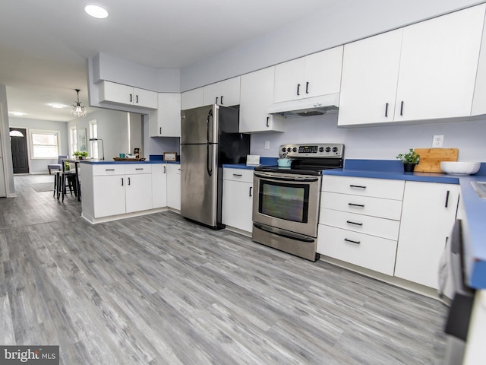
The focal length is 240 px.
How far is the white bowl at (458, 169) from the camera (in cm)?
173.7
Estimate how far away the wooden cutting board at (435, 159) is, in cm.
201.4
